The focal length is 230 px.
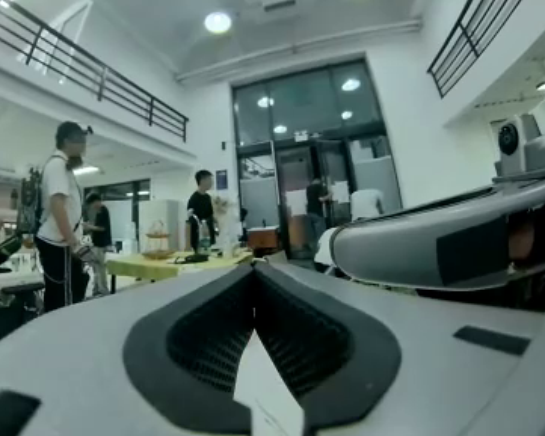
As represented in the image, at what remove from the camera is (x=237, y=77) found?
4.873 m

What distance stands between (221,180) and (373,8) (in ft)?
17.992

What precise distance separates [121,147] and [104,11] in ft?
8.787

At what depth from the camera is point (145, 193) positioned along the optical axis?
565.6cm

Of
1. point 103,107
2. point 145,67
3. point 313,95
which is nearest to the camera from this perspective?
point 103,107

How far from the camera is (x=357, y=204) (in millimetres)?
2891

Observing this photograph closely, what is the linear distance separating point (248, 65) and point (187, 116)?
2.073 metres

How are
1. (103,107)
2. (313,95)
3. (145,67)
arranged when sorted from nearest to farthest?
(103,107) → (145,67) → (313,95)

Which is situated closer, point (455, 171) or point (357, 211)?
point (357, 211)

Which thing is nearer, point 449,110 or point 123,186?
point 449,110

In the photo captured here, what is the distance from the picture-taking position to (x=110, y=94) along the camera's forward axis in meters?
2.965

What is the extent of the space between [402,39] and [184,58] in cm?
558.9

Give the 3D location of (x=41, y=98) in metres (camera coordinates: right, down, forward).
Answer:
(-2.758, -1.218, 1.661)

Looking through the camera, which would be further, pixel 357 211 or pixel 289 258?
pixel 289 258

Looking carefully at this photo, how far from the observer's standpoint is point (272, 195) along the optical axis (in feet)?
16.912

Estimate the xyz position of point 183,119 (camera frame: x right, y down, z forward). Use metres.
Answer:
(-2.252, -2.405, 5.092)

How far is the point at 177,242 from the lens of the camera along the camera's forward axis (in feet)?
17.304

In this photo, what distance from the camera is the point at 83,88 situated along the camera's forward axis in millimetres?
2401

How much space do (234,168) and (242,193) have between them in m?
0.625

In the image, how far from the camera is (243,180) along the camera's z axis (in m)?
5.266

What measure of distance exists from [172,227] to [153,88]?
10.626 ft

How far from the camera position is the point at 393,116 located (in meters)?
4.348

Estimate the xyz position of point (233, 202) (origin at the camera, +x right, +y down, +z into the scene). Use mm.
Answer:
(-840, -309, 4922)
